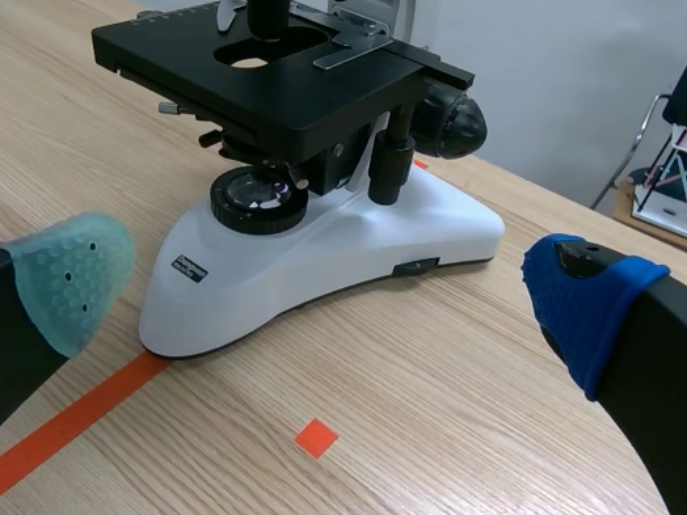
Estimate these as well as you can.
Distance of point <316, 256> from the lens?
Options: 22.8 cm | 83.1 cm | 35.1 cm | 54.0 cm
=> 35.1 cm
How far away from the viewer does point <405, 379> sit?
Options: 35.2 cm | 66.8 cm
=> 35.2 cm
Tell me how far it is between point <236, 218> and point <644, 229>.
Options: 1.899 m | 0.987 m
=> 0.987 m
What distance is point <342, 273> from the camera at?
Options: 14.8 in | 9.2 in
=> 14.8 in
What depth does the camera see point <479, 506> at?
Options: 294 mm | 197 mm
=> 294 mm
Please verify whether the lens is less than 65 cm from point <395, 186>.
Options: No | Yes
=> Yes
